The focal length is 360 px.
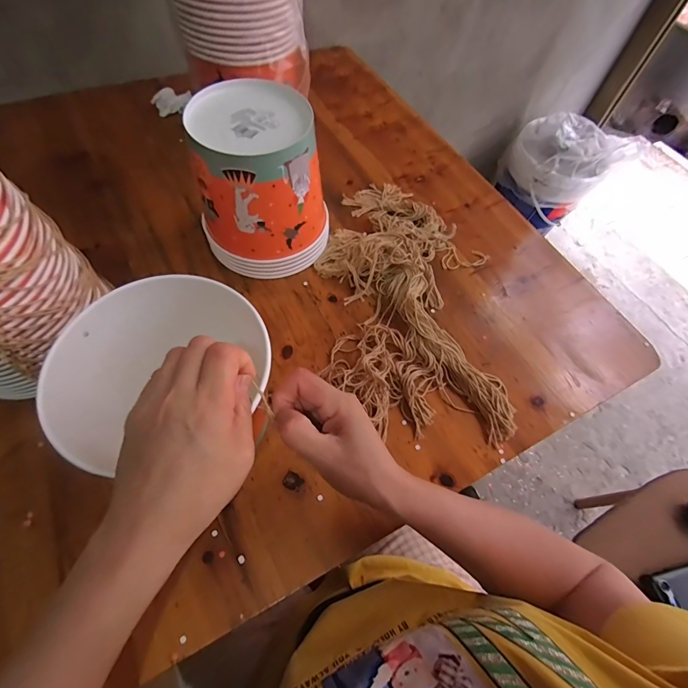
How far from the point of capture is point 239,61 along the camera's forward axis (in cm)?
47.2

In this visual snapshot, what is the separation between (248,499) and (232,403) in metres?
0.178

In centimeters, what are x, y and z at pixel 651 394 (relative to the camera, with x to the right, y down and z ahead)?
(100.5, 16.5, 118.0)

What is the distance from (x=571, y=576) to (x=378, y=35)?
102.6cm

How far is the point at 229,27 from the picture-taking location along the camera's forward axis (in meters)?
0.443

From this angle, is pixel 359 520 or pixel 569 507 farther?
pixel 569 507

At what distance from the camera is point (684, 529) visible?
60.9cm

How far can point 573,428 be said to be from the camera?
110.6 centimetres

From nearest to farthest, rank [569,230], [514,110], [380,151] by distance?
[380,151], [514,110], [569,230]

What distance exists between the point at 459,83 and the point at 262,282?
36.69 inches

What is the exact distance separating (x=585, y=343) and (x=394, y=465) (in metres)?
0.336

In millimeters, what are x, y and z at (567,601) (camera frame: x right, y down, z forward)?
(180, 207, 291)

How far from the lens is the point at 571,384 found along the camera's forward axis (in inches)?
16.99

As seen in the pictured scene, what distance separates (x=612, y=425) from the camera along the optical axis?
1116mm

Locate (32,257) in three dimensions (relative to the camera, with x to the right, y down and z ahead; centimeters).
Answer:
(-26.6, -7.4, 30.8)

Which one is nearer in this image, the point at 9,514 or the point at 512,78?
the point at 9,514

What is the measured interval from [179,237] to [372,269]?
27.5 cm

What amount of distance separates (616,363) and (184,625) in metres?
0.541

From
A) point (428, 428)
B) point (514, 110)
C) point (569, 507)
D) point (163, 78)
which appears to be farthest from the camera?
point (514, 110)

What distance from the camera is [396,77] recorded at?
2.918ft

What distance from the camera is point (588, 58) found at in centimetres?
116.4

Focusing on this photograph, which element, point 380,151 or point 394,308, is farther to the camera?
point 380,151

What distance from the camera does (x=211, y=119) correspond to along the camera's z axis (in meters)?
0.373
